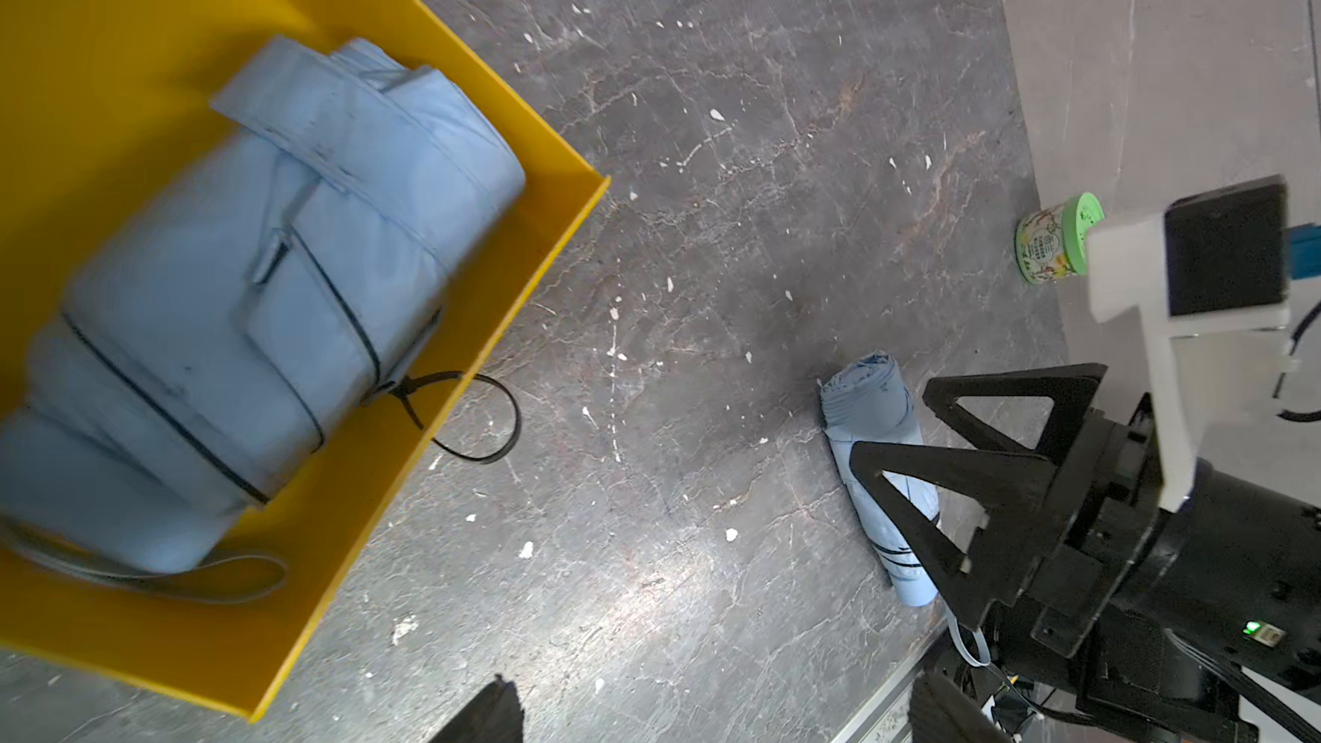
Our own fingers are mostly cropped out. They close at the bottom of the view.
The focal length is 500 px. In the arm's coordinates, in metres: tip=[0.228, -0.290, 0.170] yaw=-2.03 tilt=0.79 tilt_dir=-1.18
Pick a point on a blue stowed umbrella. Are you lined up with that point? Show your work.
Blue stowed umbrella: pixel (255, 294)
Where the gripper would land if lowered straight down: (521, 579)
Gap right in the picture ≈ -0.087 m
Gap up in the picture ≈ 0.090 m
Picture right, in the arm's axes = (cos(yaw), sin(yaw)) = (cos(-2.03), sin(-2.03)) = (-0.443, -0.896)
Picture up, in the arm's axes = (-sin(yaw), cos(yaw)) = (0.896, -0.443)
Move = gap right · picture right + gap up · picture up = -0.087 · (-0.443, -0.896) + 0.090 · (0.896, -0.443) = (0.119, 0.038) m
Target = tip + move = (0.228, -0.290) + (0.119, 0.038) = (0.347, -0.252) m
Distance to move = √(0.119² + 0.038²) = 0.125 m
Lined up (within 0.02 m)? 0.125 ≥ 0.02, so no
